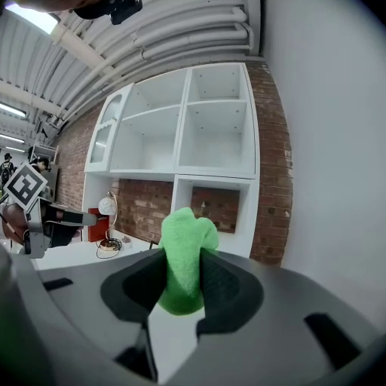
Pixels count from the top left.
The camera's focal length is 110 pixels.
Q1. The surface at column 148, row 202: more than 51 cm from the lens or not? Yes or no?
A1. yes

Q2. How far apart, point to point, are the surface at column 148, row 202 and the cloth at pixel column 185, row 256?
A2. approx. 78.8 cm

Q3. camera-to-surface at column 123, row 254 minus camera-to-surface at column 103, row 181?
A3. approx. -13.1 cm

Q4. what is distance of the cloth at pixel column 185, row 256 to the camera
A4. approx. 8.9 cm

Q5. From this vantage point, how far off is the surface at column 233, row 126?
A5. approx. 54.9 cm

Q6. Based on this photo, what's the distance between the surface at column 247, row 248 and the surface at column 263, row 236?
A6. approx. 34.5 cm

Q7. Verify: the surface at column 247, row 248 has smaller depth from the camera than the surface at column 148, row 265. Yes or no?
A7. no

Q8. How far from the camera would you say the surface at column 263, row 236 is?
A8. approx. 59.6 cm

